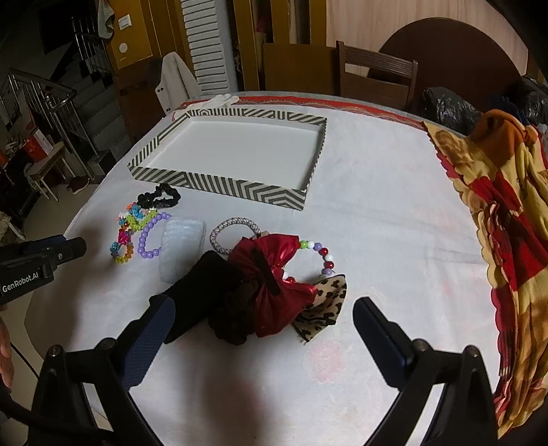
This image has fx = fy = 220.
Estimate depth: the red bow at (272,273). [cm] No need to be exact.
19 cm.
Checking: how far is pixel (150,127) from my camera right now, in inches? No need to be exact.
I'd say 39 in.
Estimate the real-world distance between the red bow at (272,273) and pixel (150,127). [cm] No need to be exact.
approx 121 cm
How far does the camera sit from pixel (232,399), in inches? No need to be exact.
That's 6 in.
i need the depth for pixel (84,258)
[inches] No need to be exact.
Approximately 10 in.
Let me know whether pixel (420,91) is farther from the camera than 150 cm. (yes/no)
No
